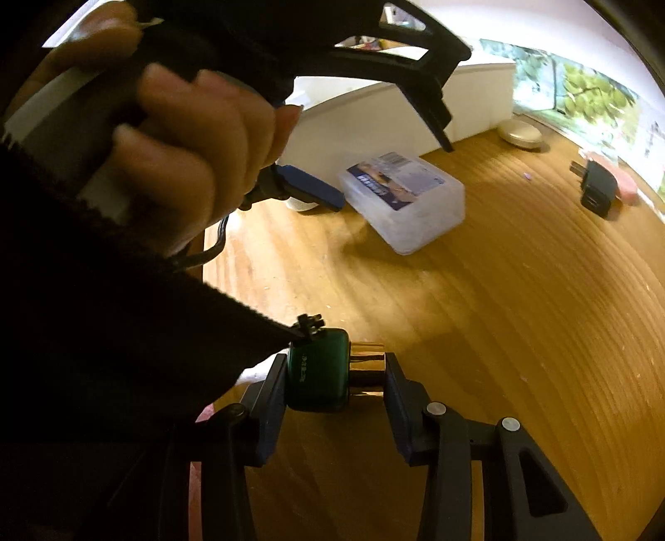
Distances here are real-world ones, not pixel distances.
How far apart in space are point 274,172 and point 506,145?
232mm

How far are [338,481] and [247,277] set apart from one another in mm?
158

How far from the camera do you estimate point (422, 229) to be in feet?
0.490

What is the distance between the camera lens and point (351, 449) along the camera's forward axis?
11.0cm

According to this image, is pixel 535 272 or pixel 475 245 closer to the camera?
pixel 535 272

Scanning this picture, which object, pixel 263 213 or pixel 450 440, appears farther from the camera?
pixel 263 213

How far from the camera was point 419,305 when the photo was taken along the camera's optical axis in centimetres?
13.9

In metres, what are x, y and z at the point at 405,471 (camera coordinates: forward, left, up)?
(0.096, -0.032, -0.083)

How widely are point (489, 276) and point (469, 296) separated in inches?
0.76

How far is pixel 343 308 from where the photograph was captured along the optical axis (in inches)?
6.05

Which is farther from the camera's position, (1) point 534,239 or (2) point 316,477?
(1) point 534,239

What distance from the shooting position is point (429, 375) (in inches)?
4.62

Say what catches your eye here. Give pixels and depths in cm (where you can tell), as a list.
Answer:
- black sleeve (125, 332)
- round wooden tabletop (519, 332): 11.0 cm

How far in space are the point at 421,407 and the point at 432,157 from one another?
21.8 centimetres

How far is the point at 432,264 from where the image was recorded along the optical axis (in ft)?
0.490

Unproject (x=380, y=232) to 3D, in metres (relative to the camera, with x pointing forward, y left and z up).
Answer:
(0.168, -0.029, 0.042)

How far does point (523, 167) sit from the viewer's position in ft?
0.542

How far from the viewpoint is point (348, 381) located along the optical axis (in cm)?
10.6
